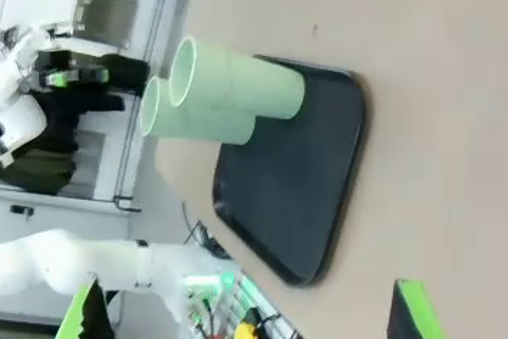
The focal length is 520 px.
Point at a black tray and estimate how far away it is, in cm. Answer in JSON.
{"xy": [283, 184], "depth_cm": 67.8}
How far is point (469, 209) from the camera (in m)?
0.40
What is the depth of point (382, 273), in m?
0.49
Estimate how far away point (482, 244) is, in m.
0.38
